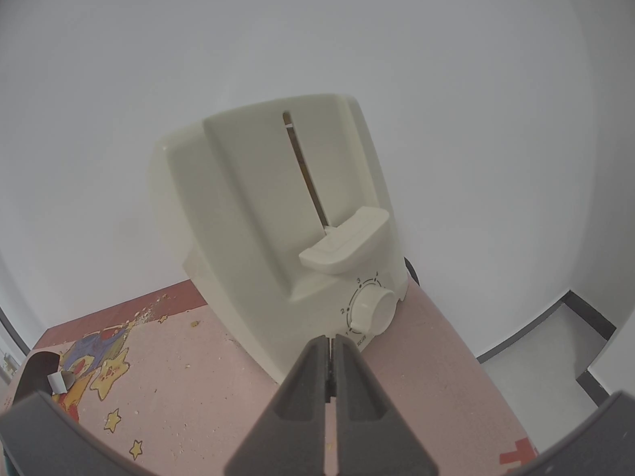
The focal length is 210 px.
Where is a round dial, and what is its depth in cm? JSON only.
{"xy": [374, 305], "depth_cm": 11.0}
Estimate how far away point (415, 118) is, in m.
0.282
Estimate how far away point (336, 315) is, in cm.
10.6
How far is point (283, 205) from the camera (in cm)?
8.8
